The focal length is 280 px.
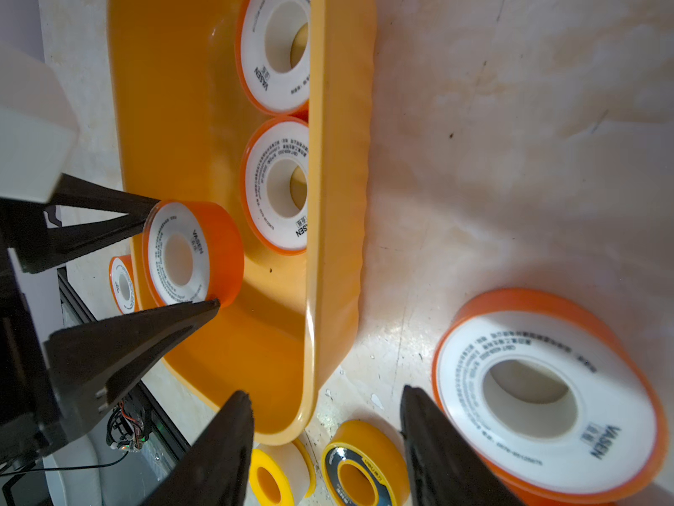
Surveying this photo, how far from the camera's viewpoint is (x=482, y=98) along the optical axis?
0.124 metres

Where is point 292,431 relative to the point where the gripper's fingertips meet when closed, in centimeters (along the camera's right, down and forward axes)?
(-1.8, 2.9, 3.7)

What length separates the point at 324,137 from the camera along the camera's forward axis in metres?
0.102

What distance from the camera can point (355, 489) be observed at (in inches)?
7.51

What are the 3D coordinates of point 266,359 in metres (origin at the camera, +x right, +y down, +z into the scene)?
(-0.049, 0.069, 0.197)

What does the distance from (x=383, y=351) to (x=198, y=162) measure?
0.620 feet

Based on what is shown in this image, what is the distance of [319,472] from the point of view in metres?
0.231

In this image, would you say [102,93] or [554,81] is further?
[102,93]

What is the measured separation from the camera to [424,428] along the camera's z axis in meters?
0.080

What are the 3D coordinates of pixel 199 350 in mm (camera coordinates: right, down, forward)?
(-101, 66, 206)

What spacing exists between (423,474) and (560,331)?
0.069 metres

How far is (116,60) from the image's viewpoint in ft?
0.552

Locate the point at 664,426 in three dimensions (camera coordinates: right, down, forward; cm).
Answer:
(10.4, 5.1, 9.6)

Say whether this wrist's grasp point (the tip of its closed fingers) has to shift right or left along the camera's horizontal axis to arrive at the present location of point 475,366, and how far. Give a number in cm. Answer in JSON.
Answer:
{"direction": "right", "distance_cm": 6.1}

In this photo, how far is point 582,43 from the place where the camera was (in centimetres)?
10.5

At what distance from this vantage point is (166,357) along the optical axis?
19.8 centimetres

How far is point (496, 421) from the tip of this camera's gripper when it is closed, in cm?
7.6

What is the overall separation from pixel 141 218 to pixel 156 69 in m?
0.095

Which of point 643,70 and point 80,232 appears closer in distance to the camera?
point 643,70

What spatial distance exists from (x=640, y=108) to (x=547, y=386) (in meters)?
0.106

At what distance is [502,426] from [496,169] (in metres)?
0.102

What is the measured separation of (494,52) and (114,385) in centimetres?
22.7

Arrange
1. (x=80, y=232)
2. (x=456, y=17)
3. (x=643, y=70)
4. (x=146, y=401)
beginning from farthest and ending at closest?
(x=146, y=401)
(x=80, y=232)
(x=456, y=17)
(x=643, y=70)

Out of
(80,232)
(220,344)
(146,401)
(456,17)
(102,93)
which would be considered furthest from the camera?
(146,401)

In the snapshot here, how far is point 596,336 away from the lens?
10.0 cm

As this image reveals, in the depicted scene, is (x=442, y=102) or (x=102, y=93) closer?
(x=442, y=102)

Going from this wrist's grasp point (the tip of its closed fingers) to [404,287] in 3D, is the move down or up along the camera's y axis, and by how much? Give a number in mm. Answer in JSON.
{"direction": "up", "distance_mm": 30}
